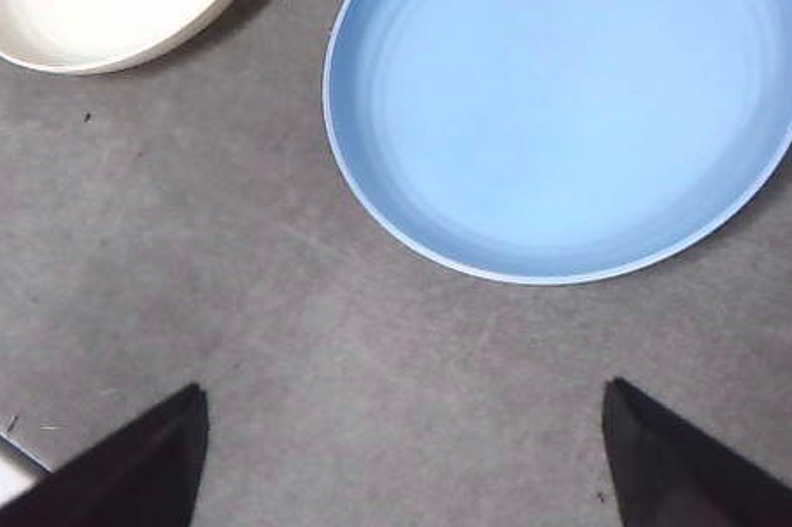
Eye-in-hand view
**Is the gap between the fingertips and the blue plate at <568, 67> smaller than 0.2 metres? Return a boolean.**
False

